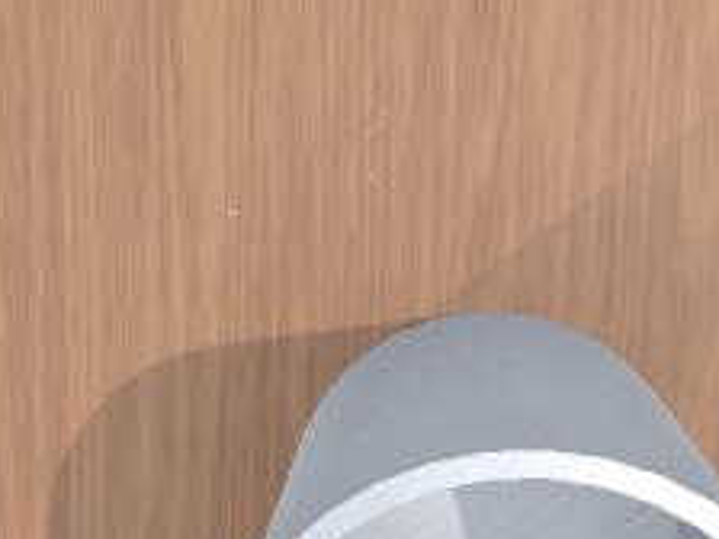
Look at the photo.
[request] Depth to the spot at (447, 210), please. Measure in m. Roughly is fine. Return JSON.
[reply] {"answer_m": 0.21}
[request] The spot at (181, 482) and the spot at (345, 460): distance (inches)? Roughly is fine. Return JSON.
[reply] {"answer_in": 3}
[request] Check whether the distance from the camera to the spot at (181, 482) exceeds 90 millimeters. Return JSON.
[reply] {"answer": true}
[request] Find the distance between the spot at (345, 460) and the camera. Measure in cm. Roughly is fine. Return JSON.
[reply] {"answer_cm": 15}
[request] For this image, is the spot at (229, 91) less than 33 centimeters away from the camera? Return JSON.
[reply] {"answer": true}
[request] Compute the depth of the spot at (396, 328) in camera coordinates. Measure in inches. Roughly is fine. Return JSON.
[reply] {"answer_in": 8}
